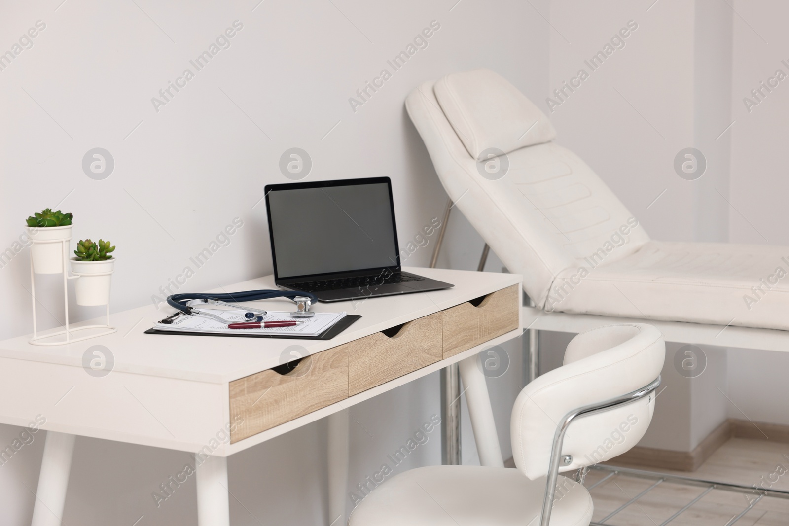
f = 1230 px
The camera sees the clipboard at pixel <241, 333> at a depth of 1748mm.
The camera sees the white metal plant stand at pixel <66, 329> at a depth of 1719mm.
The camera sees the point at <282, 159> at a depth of 2237mm.
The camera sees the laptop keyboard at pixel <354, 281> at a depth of 2140mm.
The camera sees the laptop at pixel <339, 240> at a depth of 2185mm.
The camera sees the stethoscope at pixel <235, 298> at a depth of 1959mm.
